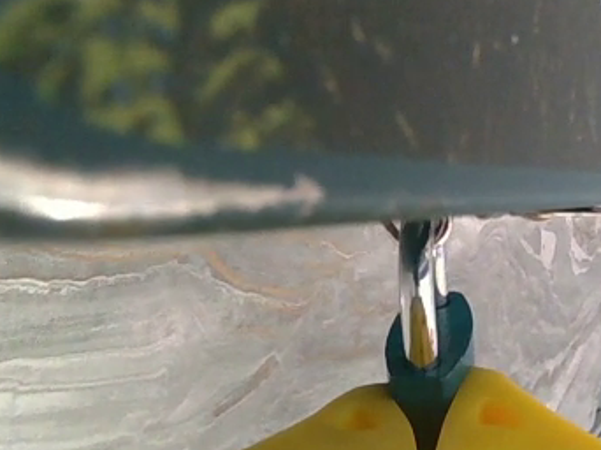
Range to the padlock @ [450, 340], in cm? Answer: 8.8
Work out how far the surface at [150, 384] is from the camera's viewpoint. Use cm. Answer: 17.3
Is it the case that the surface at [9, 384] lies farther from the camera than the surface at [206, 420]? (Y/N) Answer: N
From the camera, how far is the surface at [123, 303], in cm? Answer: 16.0
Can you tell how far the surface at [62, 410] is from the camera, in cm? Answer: 15.6
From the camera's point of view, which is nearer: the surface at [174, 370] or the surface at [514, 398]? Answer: surface at [514, 398]
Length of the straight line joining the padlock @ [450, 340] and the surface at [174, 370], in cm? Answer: 10.5
